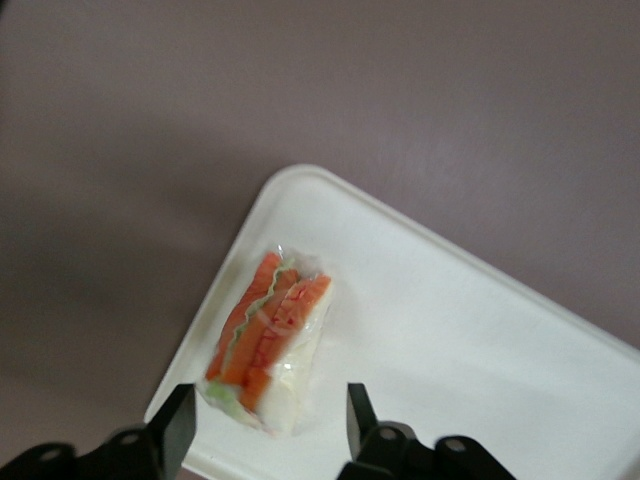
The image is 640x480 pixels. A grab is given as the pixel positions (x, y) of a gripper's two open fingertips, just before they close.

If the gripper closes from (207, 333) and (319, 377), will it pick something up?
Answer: Yes

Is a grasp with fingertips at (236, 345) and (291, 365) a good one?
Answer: No

